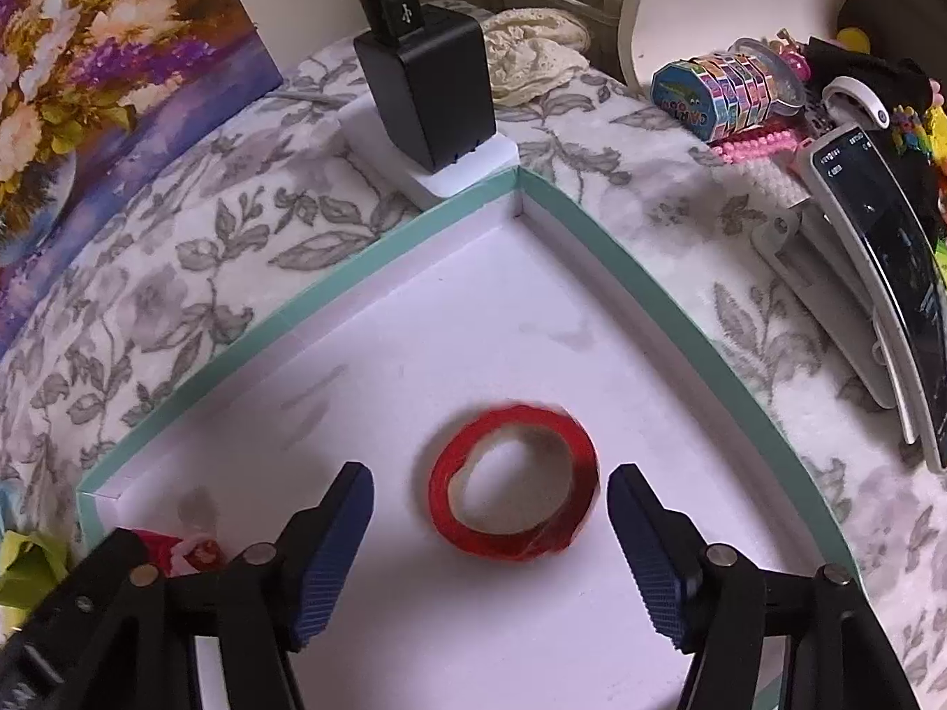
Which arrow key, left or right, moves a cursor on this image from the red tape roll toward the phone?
right

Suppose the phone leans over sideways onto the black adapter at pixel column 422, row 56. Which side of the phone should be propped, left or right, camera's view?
left

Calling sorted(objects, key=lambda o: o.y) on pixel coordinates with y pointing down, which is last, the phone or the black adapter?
the phone

